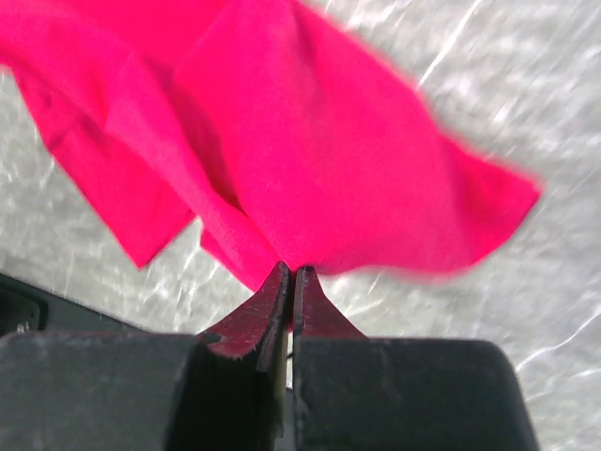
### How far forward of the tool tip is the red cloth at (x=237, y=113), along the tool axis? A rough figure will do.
7 in

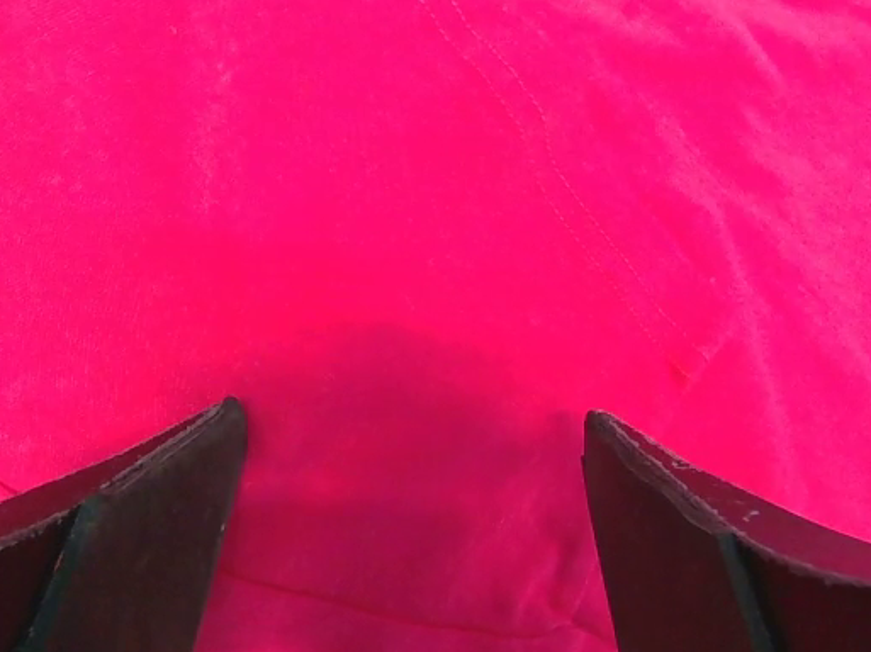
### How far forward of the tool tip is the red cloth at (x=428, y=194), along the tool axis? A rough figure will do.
2 in

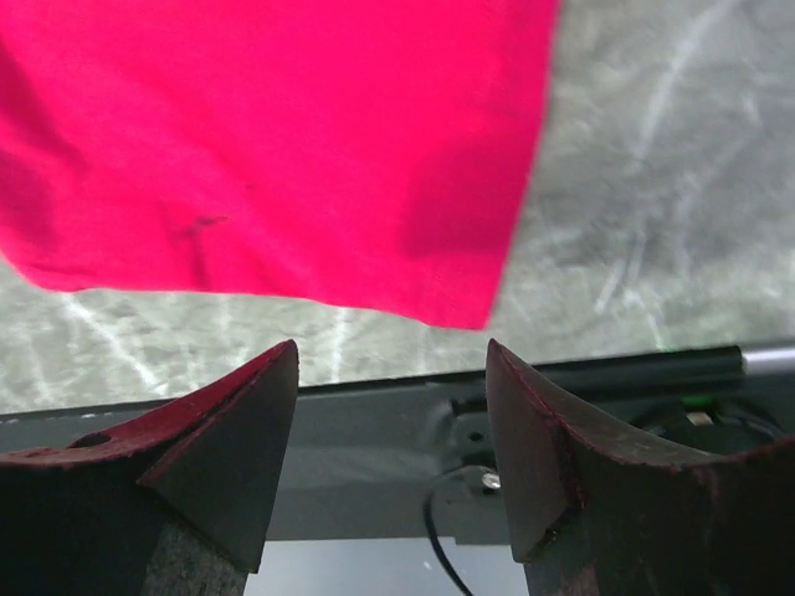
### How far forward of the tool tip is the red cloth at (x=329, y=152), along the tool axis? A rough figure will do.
2 in

